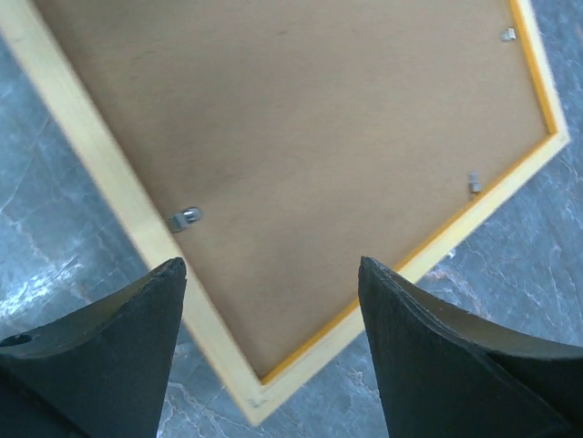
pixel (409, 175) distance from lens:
28 centimeters
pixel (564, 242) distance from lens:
37 centimeters
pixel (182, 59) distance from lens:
22 centimeters
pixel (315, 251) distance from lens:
26 centimeters
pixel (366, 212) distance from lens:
27 centimeters
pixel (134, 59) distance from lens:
20 centimeters
